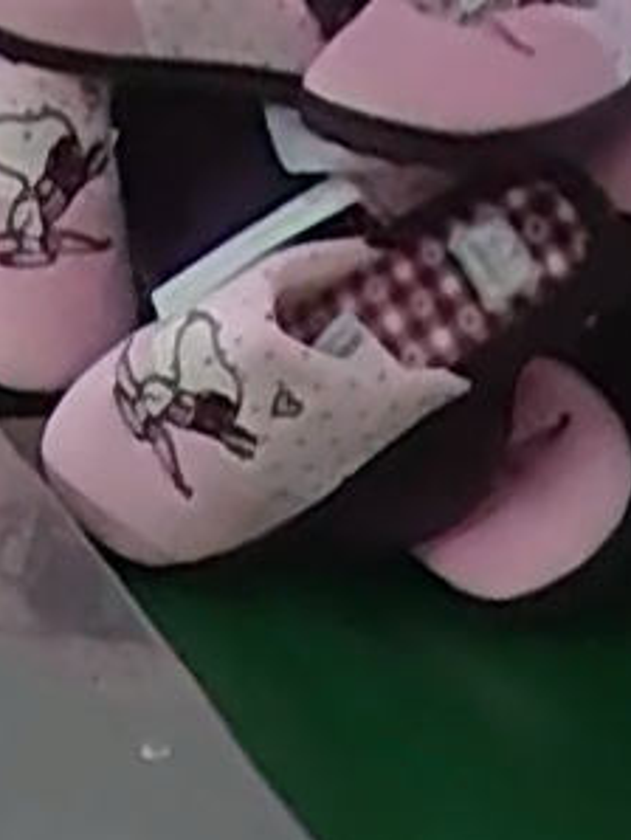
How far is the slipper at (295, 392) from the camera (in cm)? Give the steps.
Opposite edges: (69, 512), (609, 211)
True size across the line of sight ≈ 25.8 cm
Apparent size = √((609 − 69)² + (512 − 211)²) = 618 px
Focal length ≈ 1720 px
Distance from the camera = focal length × true size / apparent size = 1720 × 25.8 / 618 = 71.8 cm
